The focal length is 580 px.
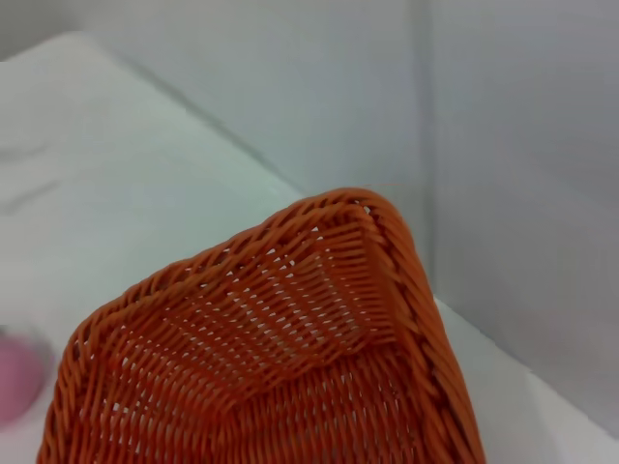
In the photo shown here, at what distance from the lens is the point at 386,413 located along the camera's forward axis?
31.9 cm

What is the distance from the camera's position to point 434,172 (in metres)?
0.297

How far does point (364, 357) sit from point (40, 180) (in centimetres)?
34.7

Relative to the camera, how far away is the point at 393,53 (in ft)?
0.868

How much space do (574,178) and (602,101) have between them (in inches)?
1.53

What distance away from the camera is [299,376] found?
35.0cm

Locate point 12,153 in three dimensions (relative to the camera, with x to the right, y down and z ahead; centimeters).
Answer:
(-28.7, -7.6, 55.9)

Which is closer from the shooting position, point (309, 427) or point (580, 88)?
point (580, 88)

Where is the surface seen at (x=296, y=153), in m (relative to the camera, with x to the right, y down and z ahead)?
(-0.014, -0.057, 0.418)

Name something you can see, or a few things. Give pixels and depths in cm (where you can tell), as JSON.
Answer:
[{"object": "basket", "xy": [338, 290]}, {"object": "peach", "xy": [17, 377], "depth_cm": 35.6}]

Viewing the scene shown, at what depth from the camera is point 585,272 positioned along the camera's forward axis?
0.255 m

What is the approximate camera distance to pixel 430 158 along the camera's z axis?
292 millimetres

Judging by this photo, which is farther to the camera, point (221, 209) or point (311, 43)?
point (221, 209)

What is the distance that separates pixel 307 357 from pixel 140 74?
39.5 centimetres

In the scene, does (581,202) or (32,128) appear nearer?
(581,202)

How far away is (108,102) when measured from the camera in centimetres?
59.3

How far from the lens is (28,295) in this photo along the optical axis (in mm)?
431

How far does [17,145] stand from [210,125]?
0.193 m
